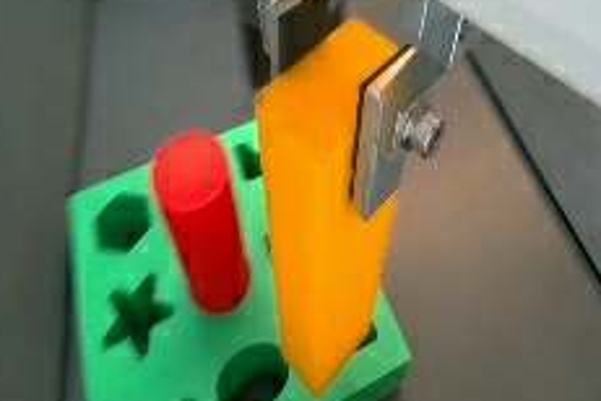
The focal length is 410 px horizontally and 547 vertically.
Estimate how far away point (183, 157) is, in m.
0.26
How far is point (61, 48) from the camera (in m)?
0.51
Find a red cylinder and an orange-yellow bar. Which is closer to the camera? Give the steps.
Red cylinder: pixel (191, 173), depth ≈ 25.4 cm
Orange-yellow bar: pixel (326, 261), depth ≈ 15.9 cm
Depths: 15.9 < 25.4
Answer: orange-yellow bar
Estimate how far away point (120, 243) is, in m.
0.40
